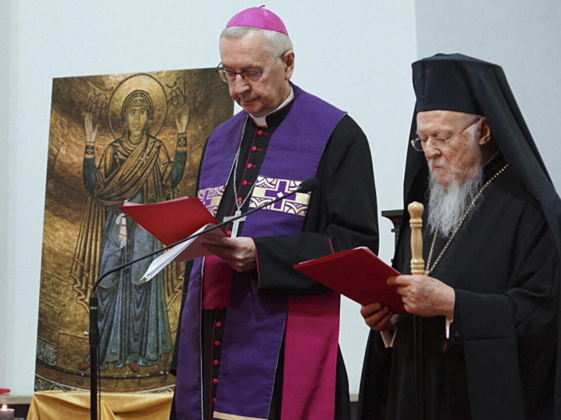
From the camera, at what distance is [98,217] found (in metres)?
5.82

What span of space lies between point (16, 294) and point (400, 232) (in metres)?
3.43

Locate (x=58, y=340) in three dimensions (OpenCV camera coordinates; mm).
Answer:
(-1535, 899, 5710)

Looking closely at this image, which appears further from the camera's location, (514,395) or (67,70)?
(67,70)

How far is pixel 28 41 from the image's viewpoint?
19.7ft

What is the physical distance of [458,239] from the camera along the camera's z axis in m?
3.06

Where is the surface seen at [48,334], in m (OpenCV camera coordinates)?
(-1.61, 0.87, 5.72)

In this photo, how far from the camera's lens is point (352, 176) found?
3413 mm

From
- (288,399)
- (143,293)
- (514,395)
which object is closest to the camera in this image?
(514,395)

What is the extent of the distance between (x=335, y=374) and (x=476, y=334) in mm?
753

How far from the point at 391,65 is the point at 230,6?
124cm

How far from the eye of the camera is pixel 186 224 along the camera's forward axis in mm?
3009

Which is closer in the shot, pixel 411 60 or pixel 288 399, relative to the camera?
pixel 288 399

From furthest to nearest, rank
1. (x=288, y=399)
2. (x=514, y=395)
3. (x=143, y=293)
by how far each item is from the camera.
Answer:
(x=143, y=293) → (x=288, y=399) → (x=514, y=395)

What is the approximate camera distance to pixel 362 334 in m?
5.65

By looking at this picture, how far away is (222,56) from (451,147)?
41.4 inches

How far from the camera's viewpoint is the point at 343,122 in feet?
11.8

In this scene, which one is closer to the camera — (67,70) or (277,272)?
(277,272)

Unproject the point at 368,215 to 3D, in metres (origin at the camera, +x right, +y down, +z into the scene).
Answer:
(0.35, 0.02, 3.34)

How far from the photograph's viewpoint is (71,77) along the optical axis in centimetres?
593

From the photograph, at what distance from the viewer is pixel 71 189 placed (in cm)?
585

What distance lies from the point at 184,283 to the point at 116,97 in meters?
2.62

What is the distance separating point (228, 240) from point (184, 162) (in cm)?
279
